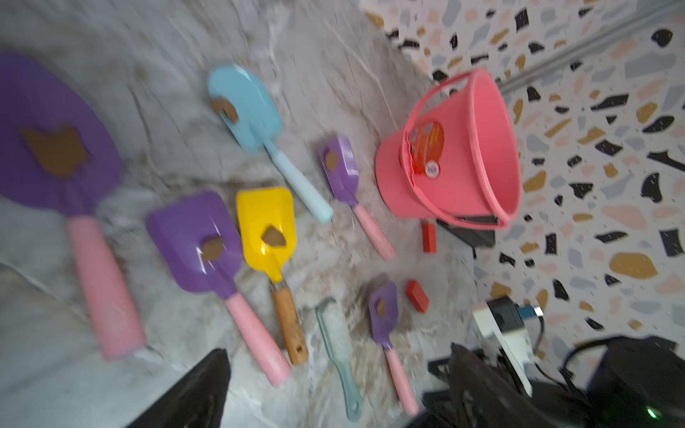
[request] please estimate depth for the surface at column 367, row 284
Use mm. Just the number.
[reply] 393
[request] Camera-to-surface at column 450, row 104 range? Use mm. Just the number.
[reply] 336
[request] Estimate the camera's range to the surface at column 405, row 161. Use mm. Just the number.
[reply] 361
[request] Range to the surface at column 120, row 372? Use mm. Just the number.
[reply] 194
[request] in the picture how much farther away the surface at column 364, row 25 is than the surface at column 151, row 368
Use mm. Just the number.
[reply] 272
